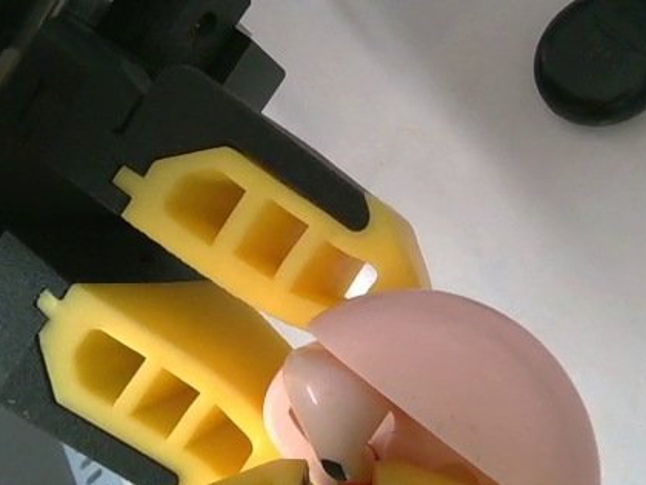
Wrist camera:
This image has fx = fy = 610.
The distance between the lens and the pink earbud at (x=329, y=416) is 80 mm.
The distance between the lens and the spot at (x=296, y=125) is 310 mm.
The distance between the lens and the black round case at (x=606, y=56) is 216 mm.
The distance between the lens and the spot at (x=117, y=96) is 92 mm.
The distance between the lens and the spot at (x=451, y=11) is 270 mm.
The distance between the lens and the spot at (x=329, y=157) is 297 mm.
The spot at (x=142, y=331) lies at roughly 98 mm from the camera.
